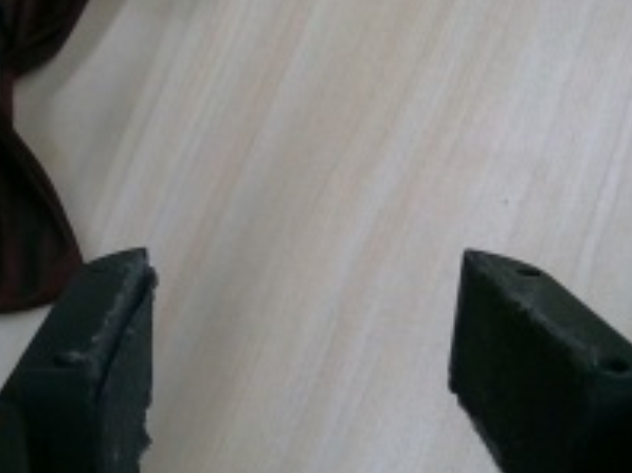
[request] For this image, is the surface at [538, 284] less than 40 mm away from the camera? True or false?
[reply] False.
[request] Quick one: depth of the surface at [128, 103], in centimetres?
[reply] About 20.2 cm.
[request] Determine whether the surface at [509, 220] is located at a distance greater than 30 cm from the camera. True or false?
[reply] False.
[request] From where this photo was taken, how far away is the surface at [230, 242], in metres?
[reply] About 0.199 m.
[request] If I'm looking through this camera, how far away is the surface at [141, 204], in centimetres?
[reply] About 19.7 cm.
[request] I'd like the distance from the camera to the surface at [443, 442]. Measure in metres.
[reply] About 0.199 m.
